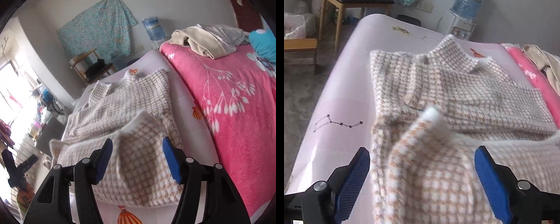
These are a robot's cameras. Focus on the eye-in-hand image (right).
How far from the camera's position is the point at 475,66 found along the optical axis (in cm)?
46.0

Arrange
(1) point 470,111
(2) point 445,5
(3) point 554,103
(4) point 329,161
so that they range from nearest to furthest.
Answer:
(4) point 329,161
(1) point 470,111
(3) point 554,103
(2) point 445,5

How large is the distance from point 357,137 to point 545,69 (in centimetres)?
78.0

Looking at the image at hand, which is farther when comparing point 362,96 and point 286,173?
point 286,173

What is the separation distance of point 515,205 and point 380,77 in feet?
0.915

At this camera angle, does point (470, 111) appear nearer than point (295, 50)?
Yes

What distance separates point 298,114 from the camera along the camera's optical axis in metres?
0.733

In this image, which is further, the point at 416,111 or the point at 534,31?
the point at 534,31

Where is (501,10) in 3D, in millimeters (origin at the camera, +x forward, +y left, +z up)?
(1700, -896, 1138)

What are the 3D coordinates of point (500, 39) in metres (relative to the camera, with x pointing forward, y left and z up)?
(1.981, -0.968, 0.886)

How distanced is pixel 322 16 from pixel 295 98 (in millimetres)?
681

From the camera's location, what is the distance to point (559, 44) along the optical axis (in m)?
2.116

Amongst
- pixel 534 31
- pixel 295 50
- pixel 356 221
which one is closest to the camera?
pixel 356 221

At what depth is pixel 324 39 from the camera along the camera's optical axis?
119.6cm

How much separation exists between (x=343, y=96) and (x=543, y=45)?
9.083ft

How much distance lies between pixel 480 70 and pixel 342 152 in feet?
1.346

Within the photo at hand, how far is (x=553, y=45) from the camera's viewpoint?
6.940 feet

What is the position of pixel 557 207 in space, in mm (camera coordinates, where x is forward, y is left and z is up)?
(58, -61, -44)

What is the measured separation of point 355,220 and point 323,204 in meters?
0.134

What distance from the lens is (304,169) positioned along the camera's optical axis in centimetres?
18.8

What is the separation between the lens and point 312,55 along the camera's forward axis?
2.948 feet

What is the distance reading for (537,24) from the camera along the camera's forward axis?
1850 millimetres

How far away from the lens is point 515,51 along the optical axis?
72.0 cm
